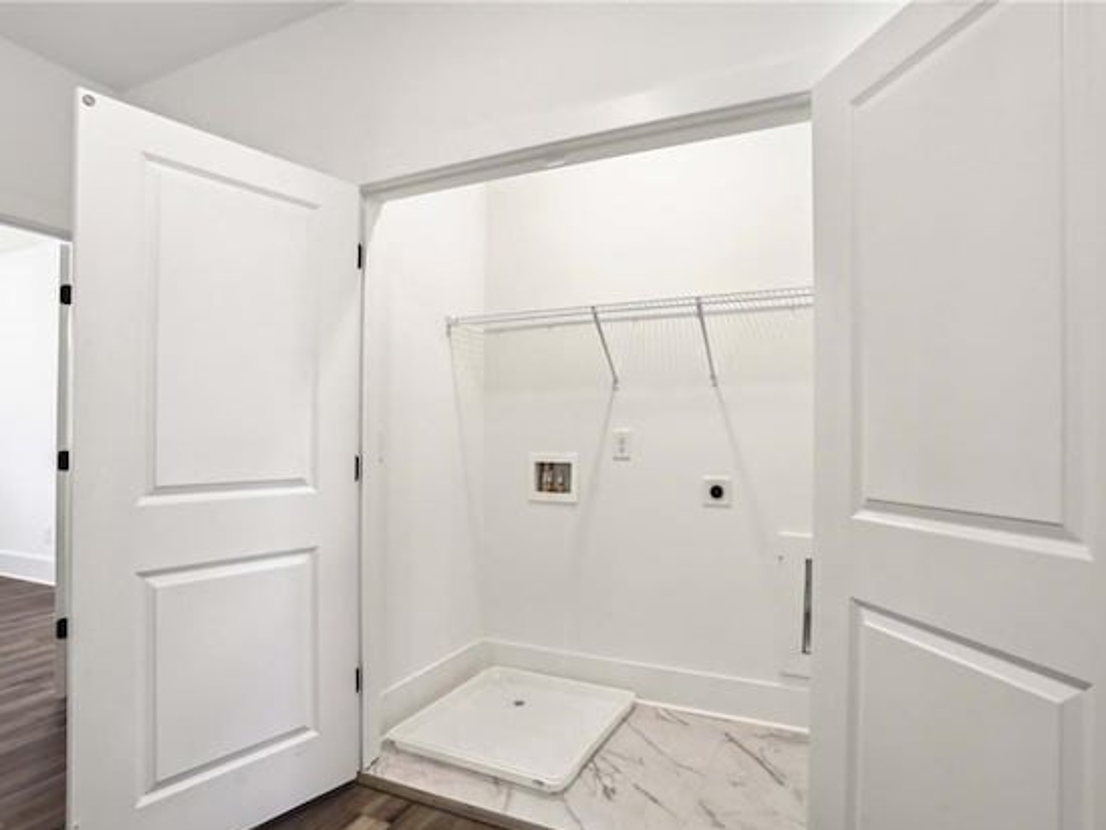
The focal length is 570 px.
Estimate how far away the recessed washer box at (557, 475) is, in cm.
276.4
